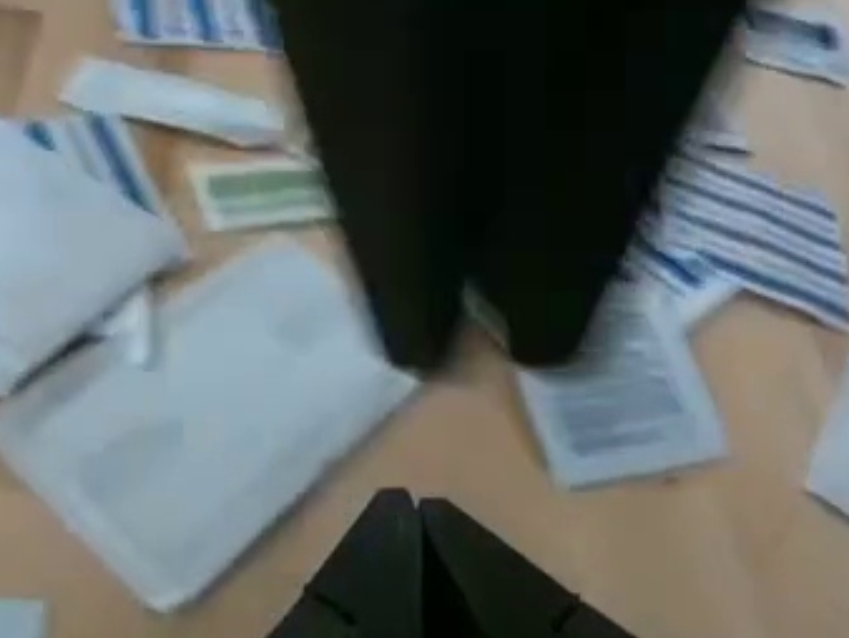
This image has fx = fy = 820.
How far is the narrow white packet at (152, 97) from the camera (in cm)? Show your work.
Physical span ~ 5.9 cm
Edge pixels: (69, 78), (282, 128)
Span in pixels = sqrt((282 - 69)**2 + (128 - 78)**2) = 219 px
Distance = focal length * physical span / span in pixels = 820 * 5.9 / 219 = 22.1 cm
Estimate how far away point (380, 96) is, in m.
0.06
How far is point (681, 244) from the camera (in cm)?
23.2
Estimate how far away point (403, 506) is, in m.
0.10
